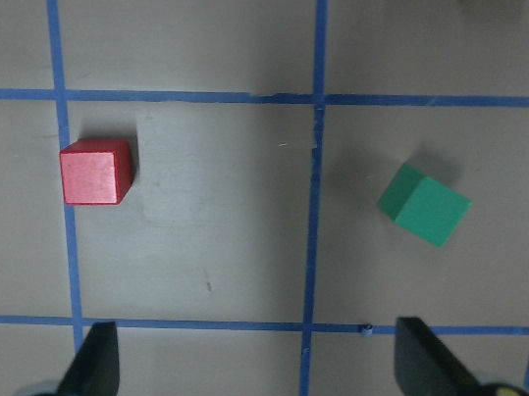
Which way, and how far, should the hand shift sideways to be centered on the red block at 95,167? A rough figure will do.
From here, 12 centimetres left.
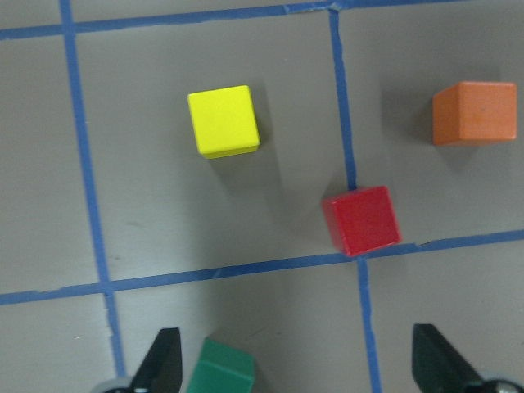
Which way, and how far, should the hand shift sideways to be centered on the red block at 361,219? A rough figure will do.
From here, 7 centimetres right.
